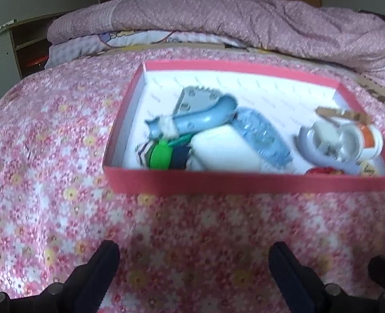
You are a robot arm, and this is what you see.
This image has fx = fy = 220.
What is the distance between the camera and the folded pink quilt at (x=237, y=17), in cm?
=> 63.2
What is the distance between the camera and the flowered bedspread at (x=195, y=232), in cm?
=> 14.5
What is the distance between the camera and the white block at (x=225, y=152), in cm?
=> 16.9
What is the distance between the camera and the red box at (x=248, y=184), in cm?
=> 15.3
